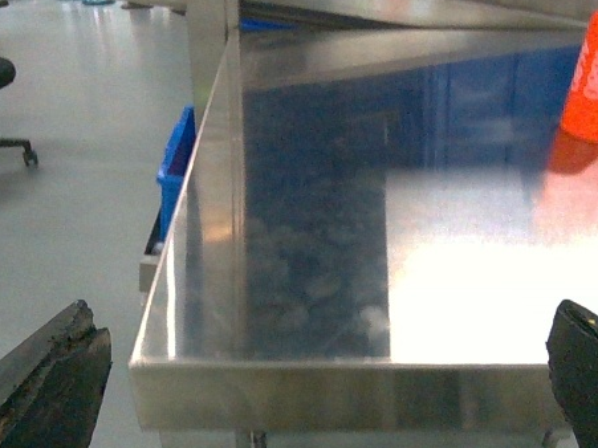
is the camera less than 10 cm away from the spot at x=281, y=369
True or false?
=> False
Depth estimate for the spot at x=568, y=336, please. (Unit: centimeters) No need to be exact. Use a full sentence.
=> The spot at x=568, y=336 has a depth from the camera of 10 cm.
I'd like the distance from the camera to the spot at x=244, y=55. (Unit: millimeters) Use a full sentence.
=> The spot at x=244, y=55 has a depth from the camera of 596 mm.
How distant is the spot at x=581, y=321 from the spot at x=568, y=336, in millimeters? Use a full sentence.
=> Measured point to point, the spot at x=568, y=336 and the spot at x=581, y=321 are 5 mm apart.
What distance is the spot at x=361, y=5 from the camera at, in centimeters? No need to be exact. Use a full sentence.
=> The spot at x=361, y=5 has a depth from the camera of 68 cm.
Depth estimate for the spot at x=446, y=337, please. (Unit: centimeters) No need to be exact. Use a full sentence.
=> The spot at x=446, y=337 appears at a camera distance of 23 cm.
